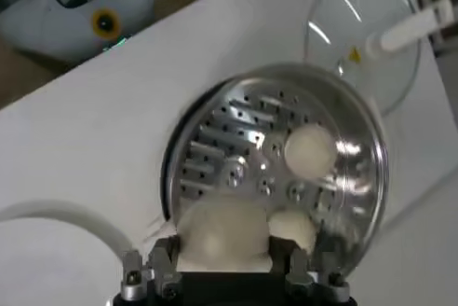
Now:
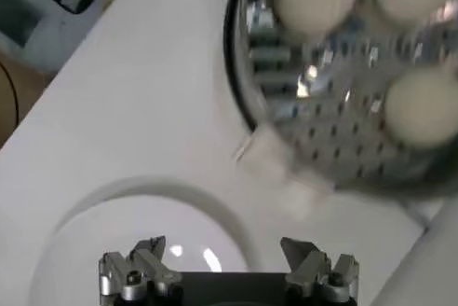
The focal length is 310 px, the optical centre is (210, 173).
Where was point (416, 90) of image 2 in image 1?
[284, 226]
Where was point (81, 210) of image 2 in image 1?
[2, 217]
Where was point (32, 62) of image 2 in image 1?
[0, 33]
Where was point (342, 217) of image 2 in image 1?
hidden
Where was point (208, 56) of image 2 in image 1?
[160, 127]
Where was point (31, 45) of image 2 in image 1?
[6, 17]
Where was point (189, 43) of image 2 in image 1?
[148, 111]
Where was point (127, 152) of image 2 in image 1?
[63, 181]
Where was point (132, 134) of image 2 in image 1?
[73, 168]
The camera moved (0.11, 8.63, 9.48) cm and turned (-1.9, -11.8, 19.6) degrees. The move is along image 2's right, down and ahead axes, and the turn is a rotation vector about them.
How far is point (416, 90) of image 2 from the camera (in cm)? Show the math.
Same point in image 1: (284, 226)
Lens distortion: small
With the camera's turn undone = (284, 226) rotated by (1.9, 11.8, -19.6) degrees = (368, 178)
Disparity in y = 178 − 90 = 88 px
Pixels from centre = 178 − 173 = 5 px
Depth = (focal length × move down − pixels from centre × move ahead) ÷ disparity = (310 × 8.63 − 5 × 9.48) ÷ 88 = (2675.3 − 47.4) ÷ 88 = 2627.9 ÷ 88 = 29.9 cm
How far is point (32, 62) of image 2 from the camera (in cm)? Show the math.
Same point in image 1: (0, 33)
Lens distortion: small
With the camera's turn undone = (0, 33) rotated by (1.9, 11.8, -19.6) degrees = (49, 98)
Disparity in y = 98 − 62 = 36 px
Pixels from centre = 98 − 173 = -75 px
Depth = (focal length × move down − pixels from centre × move ahead) ÷ disparity = (310 × 8.63 − (-75) × 9.48) ÷ 36 = (2675.3 − (-711)) ÷ 36 = 3386.3 ÷ 36 = 94.1 cm
